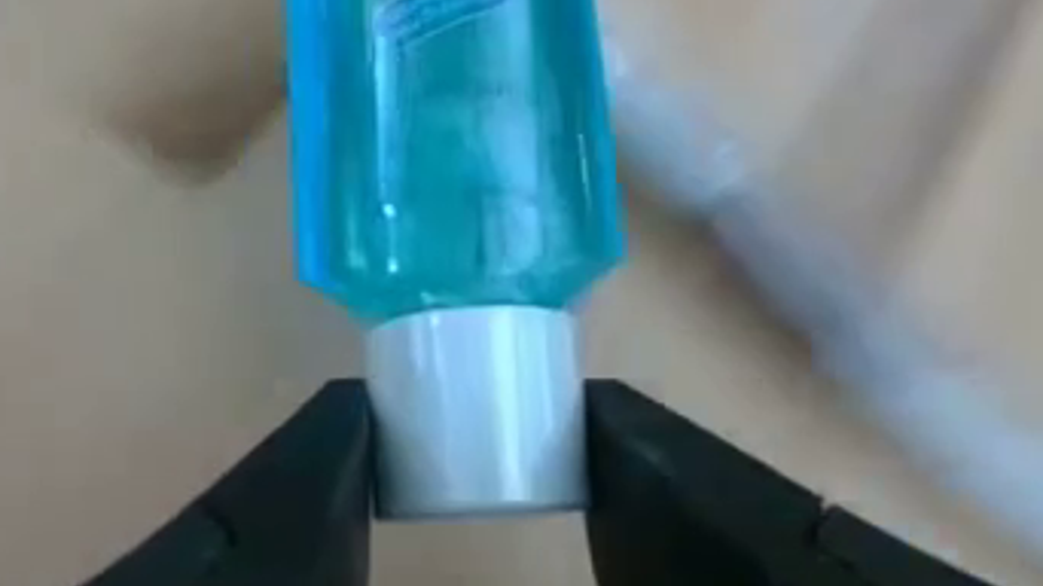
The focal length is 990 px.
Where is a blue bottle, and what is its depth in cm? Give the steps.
Location: (455, 199)
Endpoints: (295, 137), (605, 115)
Apparent span = sqrt((605 - 295)^2 + (137 - 115)^2) = 311 px
Physical span: about 3.3 cm
Depth = focal length * physical span / apparent span = 990 * 3.3 / 311 = 10.5 cm
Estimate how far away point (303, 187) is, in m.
0.105
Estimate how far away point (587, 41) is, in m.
0.106
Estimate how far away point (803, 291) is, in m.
0.157
